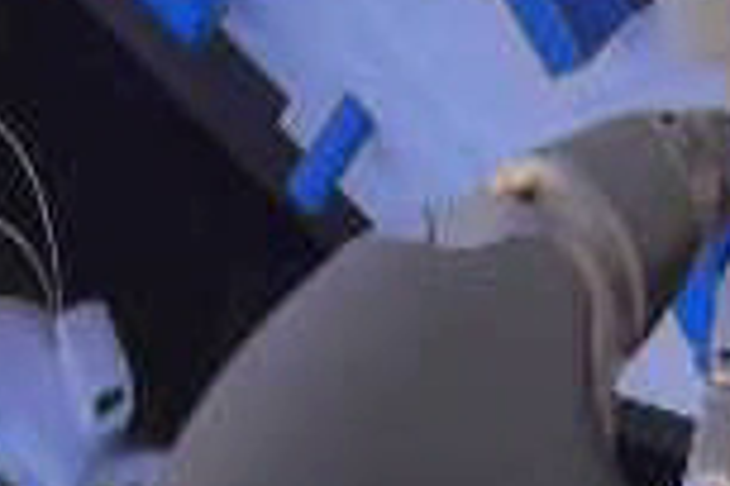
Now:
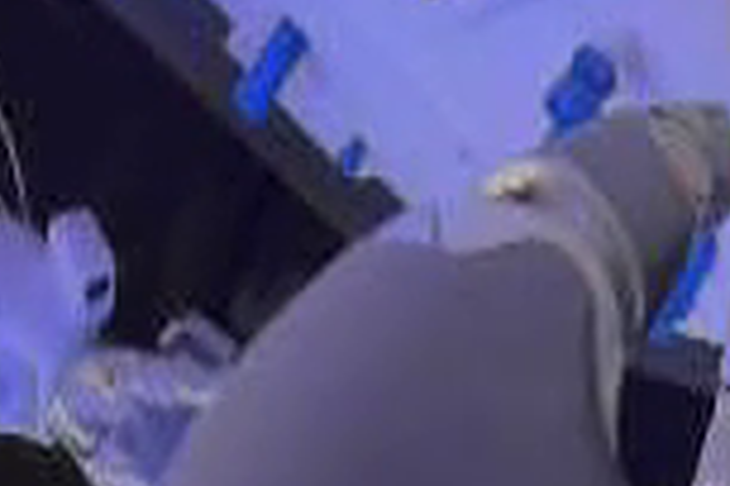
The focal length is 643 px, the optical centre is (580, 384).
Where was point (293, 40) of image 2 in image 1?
[358, 121]
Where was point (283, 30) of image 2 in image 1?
[346, 109]
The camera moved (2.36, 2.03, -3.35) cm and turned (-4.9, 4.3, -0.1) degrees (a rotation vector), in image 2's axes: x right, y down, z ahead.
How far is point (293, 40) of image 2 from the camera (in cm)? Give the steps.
Same point in image 1: (358, 121)
Lens distortion: too large to triangulate
Depth by eye ≈ 24.5 cm
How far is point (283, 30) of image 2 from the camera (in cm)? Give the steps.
Same point in image 1: (346, 109)
Lens distortion: too large to triangulate
Depth by eye ≈ 24.3 cm
